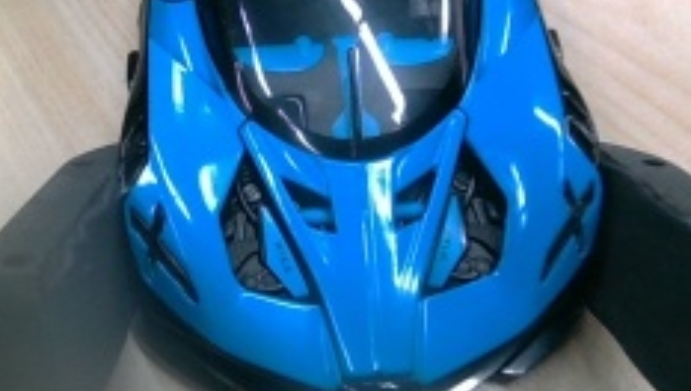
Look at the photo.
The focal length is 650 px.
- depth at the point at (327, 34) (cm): 8.2
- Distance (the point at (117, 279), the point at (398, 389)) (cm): 3.6
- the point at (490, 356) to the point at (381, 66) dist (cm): 3.7
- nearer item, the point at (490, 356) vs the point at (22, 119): point at (490, 356)
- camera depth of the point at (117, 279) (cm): 7.8
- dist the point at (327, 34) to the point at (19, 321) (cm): 4.9
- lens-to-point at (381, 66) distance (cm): 8.2
